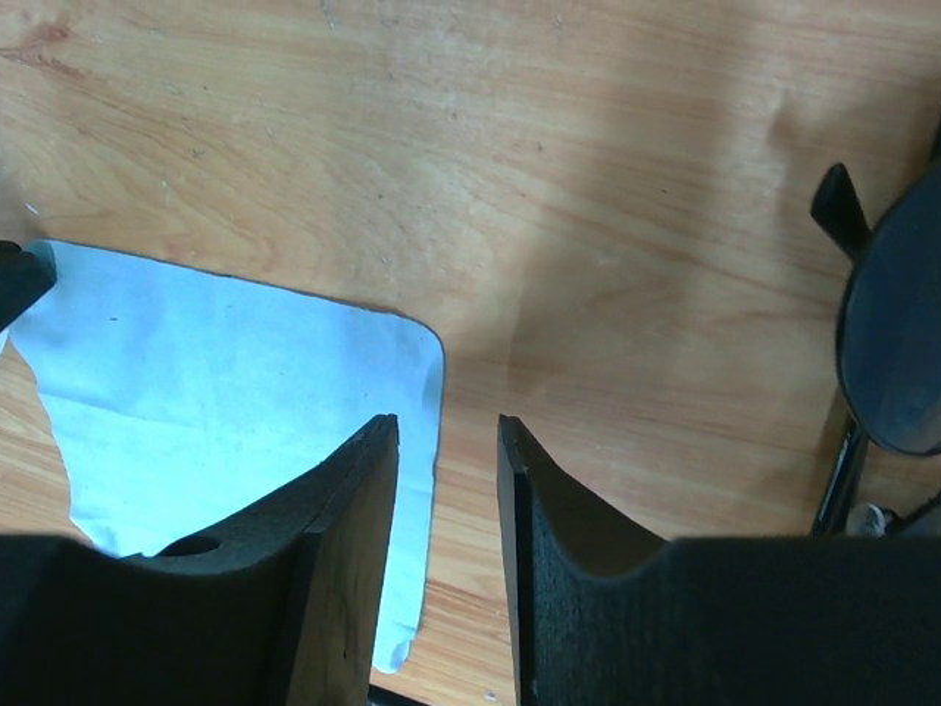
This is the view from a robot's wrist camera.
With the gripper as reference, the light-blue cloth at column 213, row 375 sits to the left.
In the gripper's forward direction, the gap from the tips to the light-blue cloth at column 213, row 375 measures 29 mm.
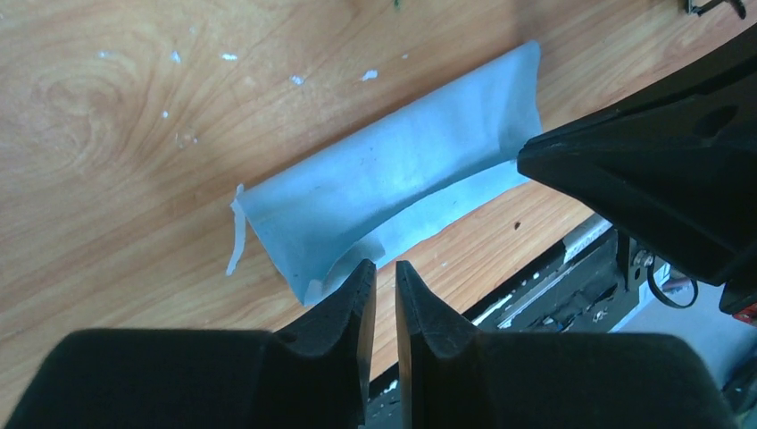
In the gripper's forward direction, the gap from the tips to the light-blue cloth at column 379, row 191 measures 25 mm.
